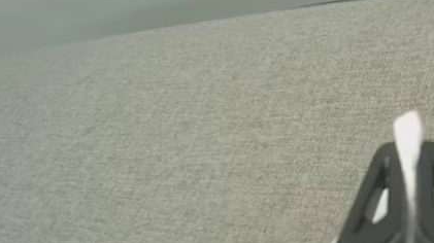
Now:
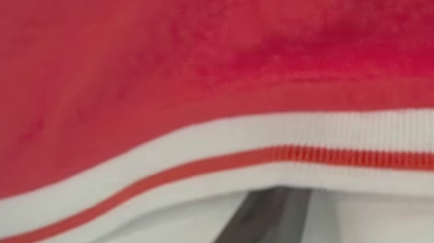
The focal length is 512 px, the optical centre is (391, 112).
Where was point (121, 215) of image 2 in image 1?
out of view
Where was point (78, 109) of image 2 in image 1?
out of view
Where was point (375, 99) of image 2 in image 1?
out of view
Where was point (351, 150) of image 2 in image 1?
out of view
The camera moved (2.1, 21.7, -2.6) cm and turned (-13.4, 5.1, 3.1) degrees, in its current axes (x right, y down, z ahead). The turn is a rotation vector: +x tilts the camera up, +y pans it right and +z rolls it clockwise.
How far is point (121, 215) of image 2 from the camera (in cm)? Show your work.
Match in image 1: out of view, so can't triangulate
Estimated depth ~ 10.5 cm
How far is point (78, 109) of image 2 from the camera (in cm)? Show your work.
Match in image 1: out of view, so can't triangulate
Estimated depth ~ 11.5 cm
